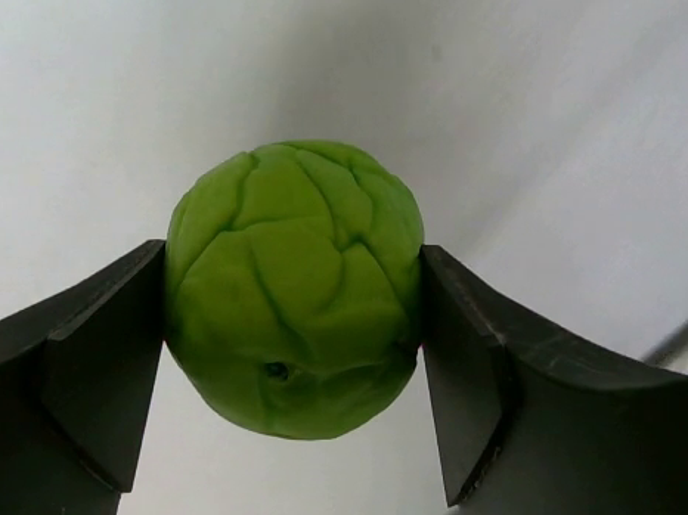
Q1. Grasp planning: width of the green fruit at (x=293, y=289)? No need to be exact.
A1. 55 mm

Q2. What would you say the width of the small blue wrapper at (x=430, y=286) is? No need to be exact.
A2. Not found

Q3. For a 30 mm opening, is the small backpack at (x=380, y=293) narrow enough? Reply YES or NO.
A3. Small backpack not visible

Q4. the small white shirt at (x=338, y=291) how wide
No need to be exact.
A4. Small white shirt not found

